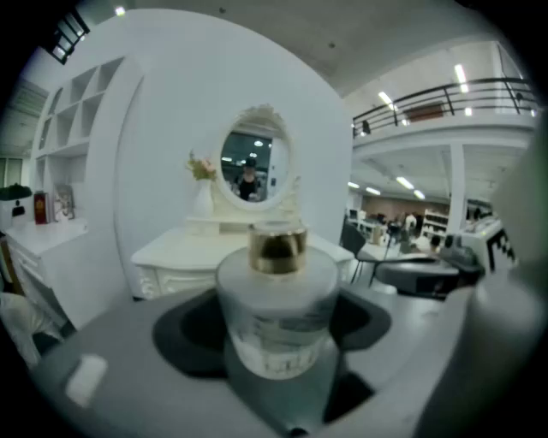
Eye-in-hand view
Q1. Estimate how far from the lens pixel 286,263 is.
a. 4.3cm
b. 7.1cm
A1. b. 7.1cm

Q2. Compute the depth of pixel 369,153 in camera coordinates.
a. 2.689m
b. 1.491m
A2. a. 2.689m

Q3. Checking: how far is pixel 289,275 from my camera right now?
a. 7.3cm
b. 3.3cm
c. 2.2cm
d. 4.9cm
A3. a. 7.3cm

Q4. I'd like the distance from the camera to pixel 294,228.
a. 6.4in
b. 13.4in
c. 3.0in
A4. c. 3.0in

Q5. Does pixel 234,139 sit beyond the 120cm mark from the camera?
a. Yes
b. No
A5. b. No

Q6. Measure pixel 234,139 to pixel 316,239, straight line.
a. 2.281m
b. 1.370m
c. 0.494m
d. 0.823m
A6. d. 0.823m

